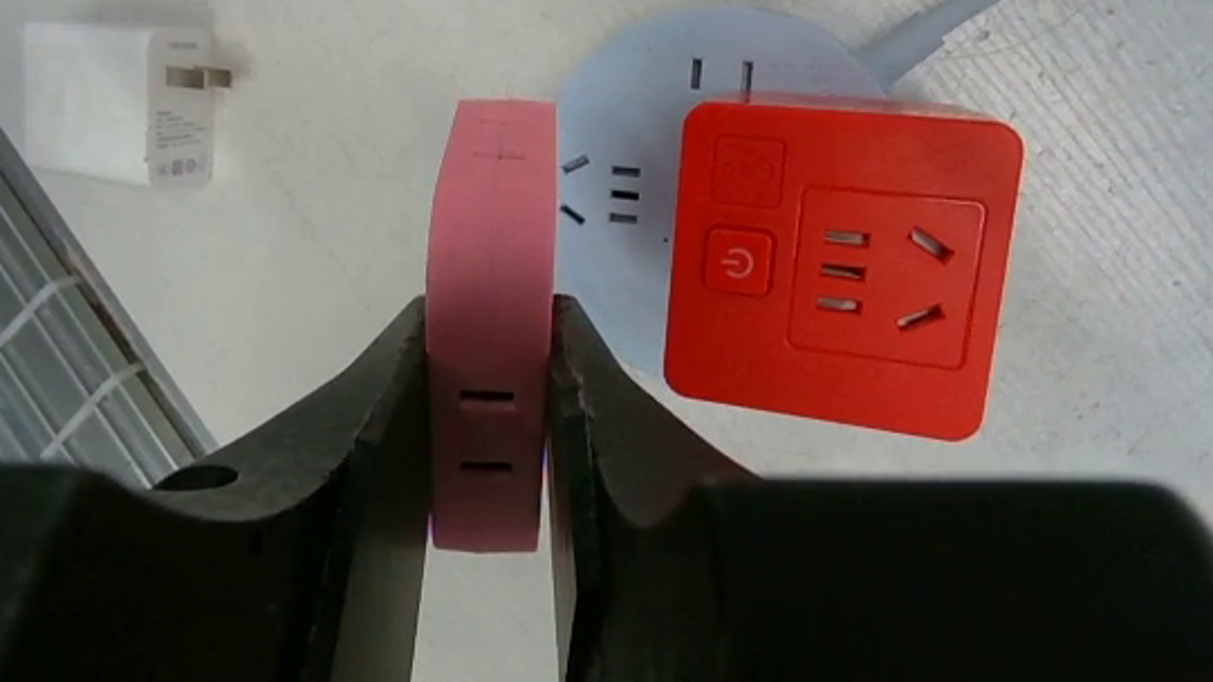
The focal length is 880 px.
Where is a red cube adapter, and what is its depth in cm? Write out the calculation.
Position in the image: (841, 225)
Edge pixels: (676, 234), (1002, 281)
Span in pixels = sqrt((1002 - 676)^2 + (281 - 234)^2) = 329 px
Physical span ≈ 5.8 cm
Distance = focal length * physical span / span in pixels = 880 * 5.8 / 329 = 15.5 cm
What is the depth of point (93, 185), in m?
0.338
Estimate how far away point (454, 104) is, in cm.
27.9
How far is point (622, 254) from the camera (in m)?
0.237
